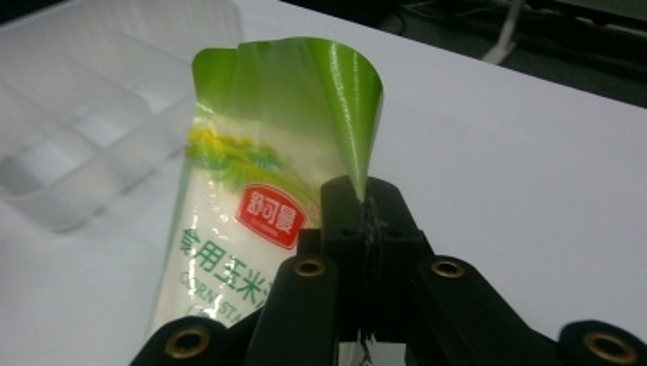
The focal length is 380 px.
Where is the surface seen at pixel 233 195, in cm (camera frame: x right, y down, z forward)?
(-3.8, 0.5, 15.7)

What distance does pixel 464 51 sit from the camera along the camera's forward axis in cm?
172.0

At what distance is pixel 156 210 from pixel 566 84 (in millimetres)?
1655

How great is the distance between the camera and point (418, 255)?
79 mm

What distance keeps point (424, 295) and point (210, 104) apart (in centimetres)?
13.5

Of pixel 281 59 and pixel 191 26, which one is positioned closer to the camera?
pixel 281 59

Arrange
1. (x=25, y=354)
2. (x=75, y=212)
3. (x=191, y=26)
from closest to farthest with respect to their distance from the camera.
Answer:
(x=25, y=354)
(x=75, y=212)
(x=191, y=26)

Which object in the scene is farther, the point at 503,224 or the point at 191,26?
the point at 191,26

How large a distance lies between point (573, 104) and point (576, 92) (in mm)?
22

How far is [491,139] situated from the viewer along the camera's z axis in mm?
344

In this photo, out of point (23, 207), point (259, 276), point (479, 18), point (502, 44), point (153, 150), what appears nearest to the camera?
point (259, 276)

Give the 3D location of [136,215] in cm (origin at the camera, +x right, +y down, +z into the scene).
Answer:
(-14.5, 2.6, 28.9)

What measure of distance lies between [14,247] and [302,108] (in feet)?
0.879

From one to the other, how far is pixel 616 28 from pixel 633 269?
201.7 centimetres

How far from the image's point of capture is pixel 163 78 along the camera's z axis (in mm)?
349

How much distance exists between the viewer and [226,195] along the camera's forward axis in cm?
15.9

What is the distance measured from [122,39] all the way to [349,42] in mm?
247

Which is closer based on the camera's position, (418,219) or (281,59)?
(281,59)

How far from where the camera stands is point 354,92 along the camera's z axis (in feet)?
0.384

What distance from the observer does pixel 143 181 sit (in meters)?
0.313

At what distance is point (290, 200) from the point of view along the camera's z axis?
0.462ft

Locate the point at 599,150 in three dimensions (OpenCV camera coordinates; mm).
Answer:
(243, -29, 334)

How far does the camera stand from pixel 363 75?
0.388ft
